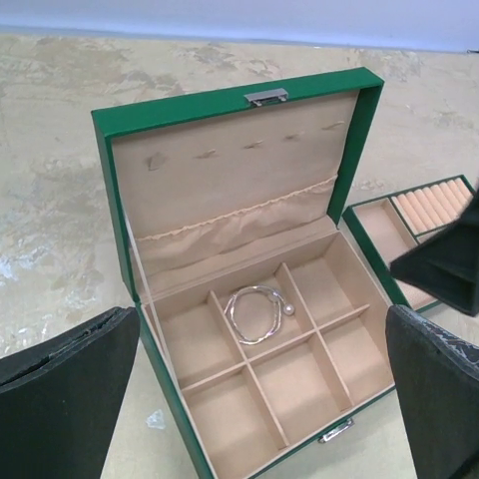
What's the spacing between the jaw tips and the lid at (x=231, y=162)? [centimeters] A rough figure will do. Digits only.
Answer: 22
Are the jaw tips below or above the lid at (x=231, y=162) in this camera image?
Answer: below
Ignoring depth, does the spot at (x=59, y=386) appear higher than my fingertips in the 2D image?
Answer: no
